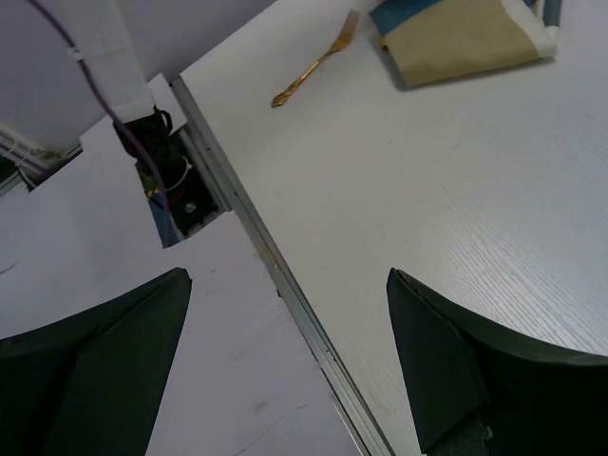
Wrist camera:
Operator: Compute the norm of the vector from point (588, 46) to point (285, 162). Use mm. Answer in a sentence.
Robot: The direct distance between point (588, 46) and point (285, 162) works out to 406 mm.
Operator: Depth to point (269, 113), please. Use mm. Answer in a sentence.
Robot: Point (269, 113) is at a depth of 609 mm.
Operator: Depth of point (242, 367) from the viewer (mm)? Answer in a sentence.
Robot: Seen from the camera, point (242, 367) lies at a depth of 439 mm.
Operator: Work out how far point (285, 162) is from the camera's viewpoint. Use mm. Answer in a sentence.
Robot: Point (285, 162) appears at a camera distance of 552 mm.
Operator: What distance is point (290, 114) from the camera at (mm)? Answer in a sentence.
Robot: Relative to the camera, point (290, 114) sits at a depth of 589 mm.
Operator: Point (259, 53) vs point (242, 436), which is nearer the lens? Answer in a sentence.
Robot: Checking point (259, 53) against point (242, 436), the one with less depth is point (242, 436).
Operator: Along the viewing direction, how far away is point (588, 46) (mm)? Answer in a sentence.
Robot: Point (588, 46) sits 447 mm from the camera.
